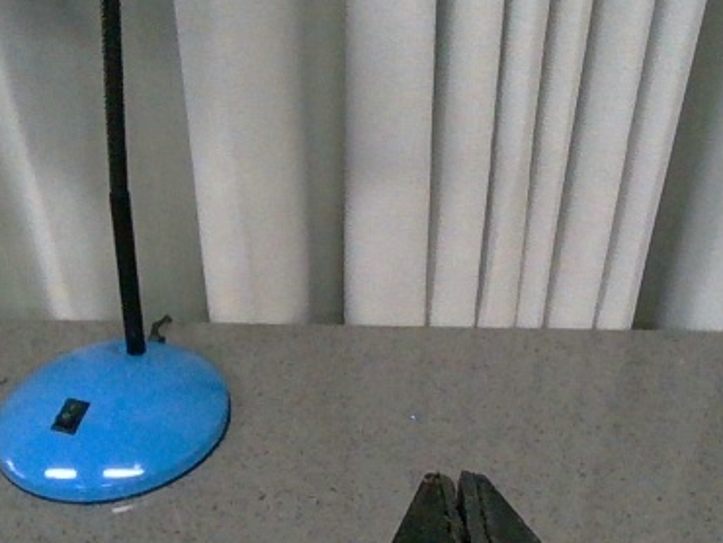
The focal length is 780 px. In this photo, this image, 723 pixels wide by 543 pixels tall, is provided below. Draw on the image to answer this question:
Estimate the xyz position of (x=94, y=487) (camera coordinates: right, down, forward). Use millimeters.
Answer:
(-144, 117, 415)

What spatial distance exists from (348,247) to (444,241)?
0.07 meters

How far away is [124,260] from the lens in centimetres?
45.7

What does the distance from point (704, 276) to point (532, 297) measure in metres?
0.13

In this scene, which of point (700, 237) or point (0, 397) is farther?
point (700, 237)

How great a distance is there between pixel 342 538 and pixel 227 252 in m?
0.23

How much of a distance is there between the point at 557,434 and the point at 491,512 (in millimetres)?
402

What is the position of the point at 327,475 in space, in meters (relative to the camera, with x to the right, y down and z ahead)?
(-0.019, 0.117, 0.437)

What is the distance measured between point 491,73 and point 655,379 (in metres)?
0.23

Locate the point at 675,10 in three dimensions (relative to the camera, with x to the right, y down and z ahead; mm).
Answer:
(178, -148, 448)

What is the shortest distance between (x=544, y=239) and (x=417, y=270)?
0.295 ft

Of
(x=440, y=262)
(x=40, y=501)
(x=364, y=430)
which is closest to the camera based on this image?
(x=40, y=501)

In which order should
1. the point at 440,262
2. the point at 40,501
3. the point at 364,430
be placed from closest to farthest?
the point at 40,501 → the point at 364,430 → the point at 440,262

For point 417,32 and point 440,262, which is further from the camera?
point 440,262

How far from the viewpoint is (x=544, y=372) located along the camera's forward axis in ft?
1.72

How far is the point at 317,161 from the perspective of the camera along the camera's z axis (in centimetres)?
54.0

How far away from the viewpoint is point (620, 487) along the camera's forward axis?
1.411 ft

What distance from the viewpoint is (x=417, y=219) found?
0.52 meters

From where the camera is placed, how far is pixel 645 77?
18.58 inches

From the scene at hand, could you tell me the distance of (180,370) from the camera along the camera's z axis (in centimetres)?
48.9

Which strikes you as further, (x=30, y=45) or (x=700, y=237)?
(x=700, y=237)

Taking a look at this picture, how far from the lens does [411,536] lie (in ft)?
0.27

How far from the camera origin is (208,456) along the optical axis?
45.3cm
